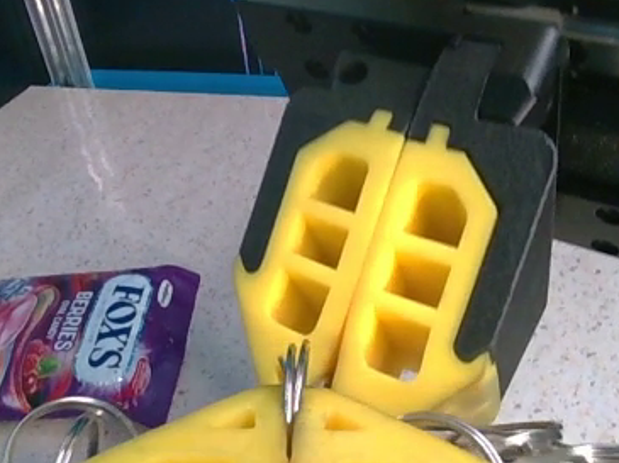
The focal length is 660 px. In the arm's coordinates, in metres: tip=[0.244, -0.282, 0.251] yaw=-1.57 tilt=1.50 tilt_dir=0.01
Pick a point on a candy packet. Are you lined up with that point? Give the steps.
Candy packet: pixel (34, 341)
Spot straight below the gripper: below the picture
Error right in the picture ≈ -0.185 m
Error up in the picture ≈ 0.234 m
Picture right, in the arm's axes = (cos(yaw), sin(yaw)) = (cos(-1.57), sin(-1.57)) = (0.001, -1.000)
Picture up, in the arm's axes = (-sin(yaw), cos(yaw)) = (1.000, 0.001)
Move = error right · picture right + error up · picture up = -0.185 · (0.001, -1.000) + 0.234 · (1.000, 0.001) = (0.234, 0.185) m
Goal = tip + move = (0.244, -0.282) + (0.234, 0.185) = (0.478, -0.097) m
Length of the move = √(0.234² + 0.185²) = 0.298 m
Lined up (within 0.02 m)? 0.298 ≥ 0.02, so no
